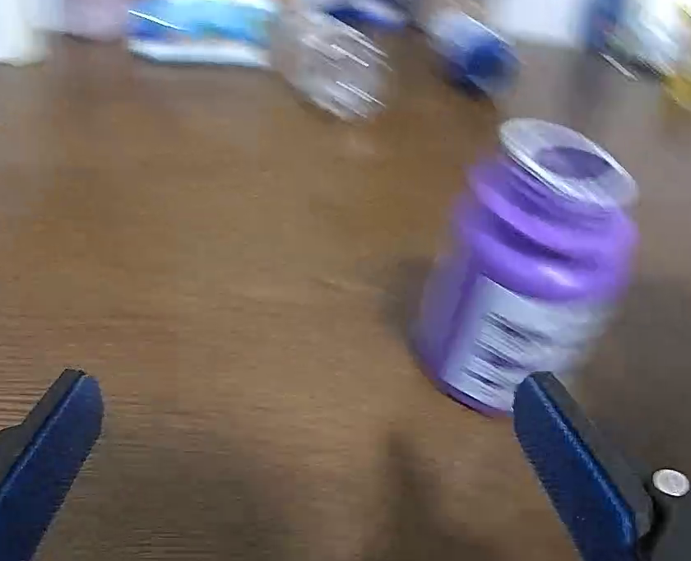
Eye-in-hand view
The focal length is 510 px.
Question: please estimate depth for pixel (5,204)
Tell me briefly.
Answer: It's 260mm away.

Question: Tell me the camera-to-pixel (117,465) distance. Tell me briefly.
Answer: Depth: 158mm.

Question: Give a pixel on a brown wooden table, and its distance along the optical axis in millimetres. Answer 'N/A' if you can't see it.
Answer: (184,242), 253mm

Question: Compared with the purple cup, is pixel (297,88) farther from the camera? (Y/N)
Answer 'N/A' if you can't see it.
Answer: Y

